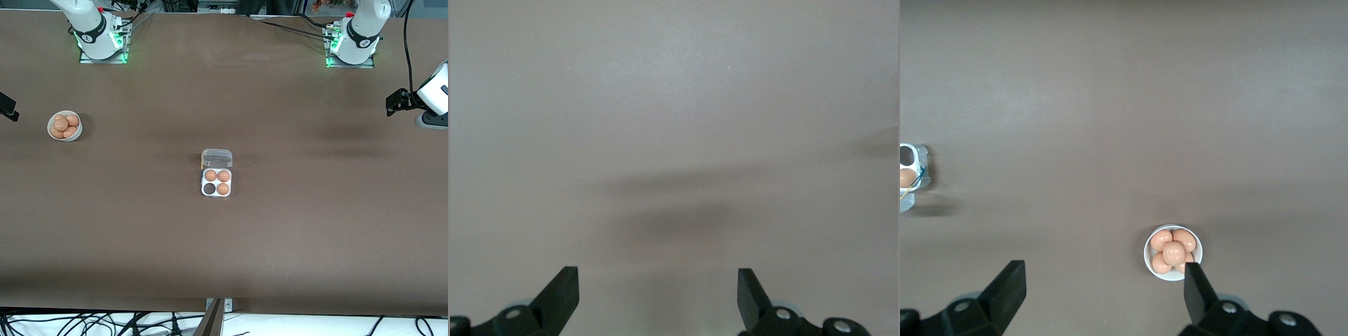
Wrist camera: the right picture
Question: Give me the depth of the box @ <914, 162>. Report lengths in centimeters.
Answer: 55.2 cm.

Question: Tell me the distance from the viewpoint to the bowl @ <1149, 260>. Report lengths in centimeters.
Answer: 56.3 cm.

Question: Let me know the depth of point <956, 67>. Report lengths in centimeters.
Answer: 55.4 cm.

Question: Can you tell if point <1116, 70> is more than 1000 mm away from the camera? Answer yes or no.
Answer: No.

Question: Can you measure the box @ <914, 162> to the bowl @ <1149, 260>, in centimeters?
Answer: 52.5 cm.

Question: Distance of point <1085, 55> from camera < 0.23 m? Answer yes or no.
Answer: No.

